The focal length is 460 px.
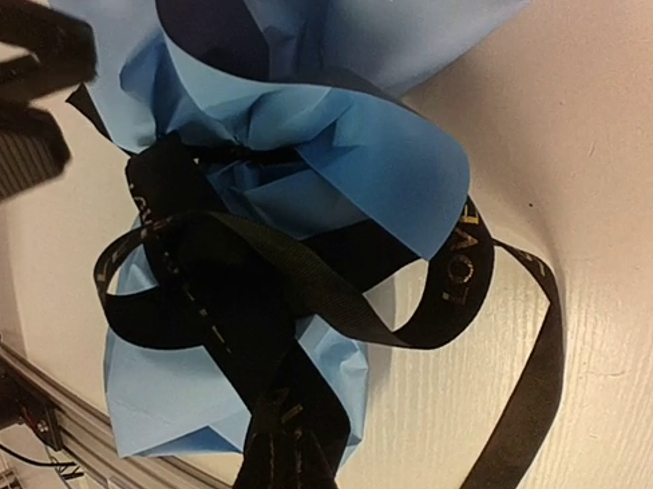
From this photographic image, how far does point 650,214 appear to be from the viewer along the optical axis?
0.488 ft

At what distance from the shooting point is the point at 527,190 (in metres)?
0.172

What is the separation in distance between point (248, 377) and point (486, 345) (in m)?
0.119

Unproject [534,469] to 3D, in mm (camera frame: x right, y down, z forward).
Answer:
(101, 108, 190)

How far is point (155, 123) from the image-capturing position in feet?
0.542

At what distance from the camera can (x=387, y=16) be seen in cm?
14.5

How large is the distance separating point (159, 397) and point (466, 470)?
0.500 feet

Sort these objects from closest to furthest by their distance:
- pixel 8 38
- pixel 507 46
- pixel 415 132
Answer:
pixel 8 38 → pixel 415 132 → pixel 507 46

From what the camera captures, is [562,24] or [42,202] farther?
[42,202]

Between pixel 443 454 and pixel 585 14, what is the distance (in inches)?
8.23

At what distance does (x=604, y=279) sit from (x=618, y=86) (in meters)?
0.075

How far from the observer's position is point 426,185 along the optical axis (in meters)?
0.113

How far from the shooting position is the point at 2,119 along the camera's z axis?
7.5 centimetres

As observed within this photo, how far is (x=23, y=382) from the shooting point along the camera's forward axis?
1.449 ft

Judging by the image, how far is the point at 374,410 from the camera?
228mm

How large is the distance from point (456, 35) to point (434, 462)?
0.197 m

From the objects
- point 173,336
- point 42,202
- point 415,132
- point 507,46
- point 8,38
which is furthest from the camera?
point 42,202

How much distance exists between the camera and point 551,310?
176 millimetres

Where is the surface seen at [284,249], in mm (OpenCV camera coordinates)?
(-12, 1, 130)

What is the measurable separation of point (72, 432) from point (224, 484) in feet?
0.712

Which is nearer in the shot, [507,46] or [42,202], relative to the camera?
[507,46]

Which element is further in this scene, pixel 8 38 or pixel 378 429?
pixel 378 429

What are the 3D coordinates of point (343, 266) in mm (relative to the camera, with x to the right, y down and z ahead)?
(5, 7, 149)
